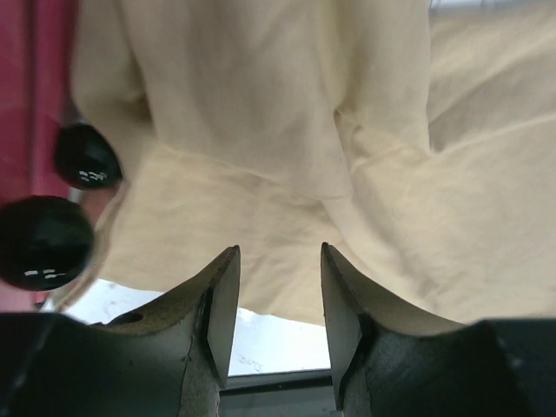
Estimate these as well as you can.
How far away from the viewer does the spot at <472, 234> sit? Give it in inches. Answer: Looks like 11.8 in.
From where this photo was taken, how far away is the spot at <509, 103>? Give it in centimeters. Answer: It's 22.0 cm away.
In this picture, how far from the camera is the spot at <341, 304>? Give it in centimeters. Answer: That's 9.9 cm.
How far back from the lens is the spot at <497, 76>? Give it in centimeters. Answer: Looks like 21.2 cm.
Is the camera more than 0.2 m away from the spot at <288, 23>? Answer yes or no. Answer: No
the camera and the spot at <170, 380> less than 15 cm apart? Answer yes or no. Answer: Yes
